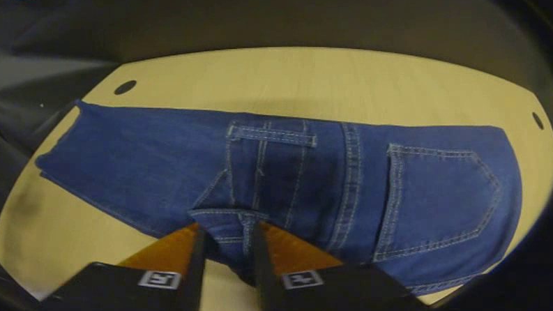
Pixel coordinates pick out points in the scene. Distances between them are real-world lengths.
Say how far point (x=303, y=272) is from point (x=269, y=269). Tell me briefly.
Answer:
The distance is about 1.8 cm.
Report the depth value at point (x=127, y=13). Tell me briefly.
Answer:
Maybe 19.8 cm.
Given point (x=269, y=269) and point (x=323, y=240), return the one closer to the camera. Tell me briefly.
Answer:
Point (x=269, y=269), I think.
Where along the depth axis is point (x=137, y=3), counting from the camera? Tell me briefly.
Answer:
18.6 cm or so.
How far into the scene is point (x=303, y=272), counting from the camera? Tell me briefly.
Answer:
Estimated at 8.0 cm.
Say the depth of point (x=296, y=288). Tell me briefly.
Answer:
6.7 cm from the camera.
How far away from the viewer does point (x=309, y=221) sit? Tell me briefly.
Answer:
Somewhere near 15.6 cm.
